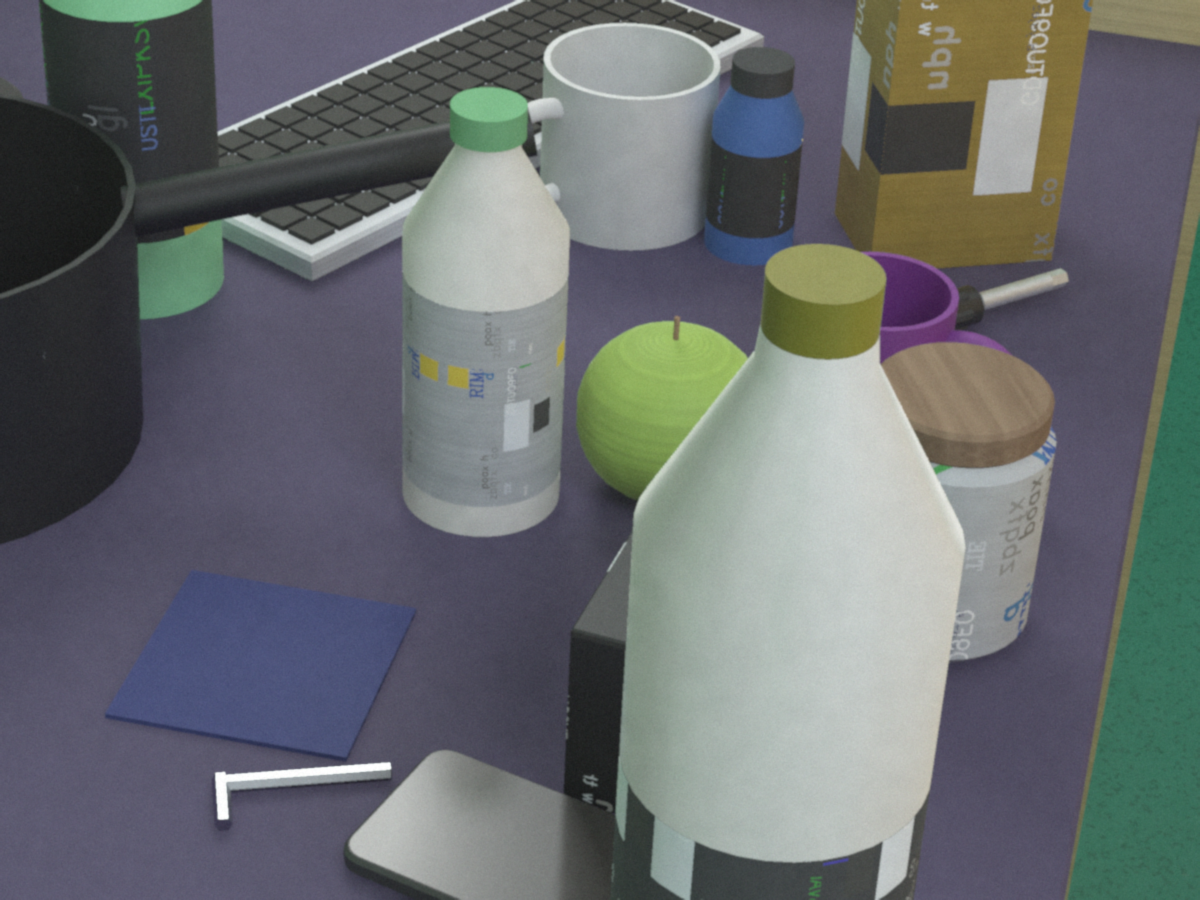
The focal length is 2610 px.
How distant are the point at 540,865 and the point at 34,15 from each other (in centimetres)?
76.0

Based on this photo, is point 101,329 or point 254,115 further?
point 254,115

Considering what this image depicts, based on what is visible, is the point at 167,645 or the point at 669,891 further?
the point at 167,645

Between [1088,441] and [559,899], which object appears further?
[1088,441]

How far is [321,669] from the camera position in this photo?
3.283 feet

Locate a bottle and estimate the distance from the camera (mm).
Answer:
[755, 160], 1248 mm

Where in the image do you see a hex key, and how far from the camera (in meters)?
(287, 781), 0.943 meters

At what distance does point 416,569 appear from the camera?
106.0cm

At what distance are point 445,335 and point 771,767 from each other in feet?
1.27

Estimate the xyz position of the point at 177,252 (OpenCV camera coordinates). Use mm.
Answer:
(-194, -91, 1201)

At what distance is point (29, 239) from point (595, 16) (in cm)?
42.0

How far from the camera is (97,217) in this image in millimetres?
1141

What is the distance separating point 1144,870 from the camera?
2.11 metres

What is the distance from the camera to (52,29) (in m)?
1.15

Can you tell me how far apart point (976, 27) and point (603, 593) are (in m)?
0.42

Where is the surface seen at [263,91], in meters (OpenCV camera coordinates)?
(-0.183, -0.194, 1.416)

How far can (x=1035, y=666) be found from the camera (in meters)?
1.02

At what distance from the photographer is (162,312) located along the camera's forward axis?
47.81 inches

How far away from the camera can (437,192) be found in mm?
1019
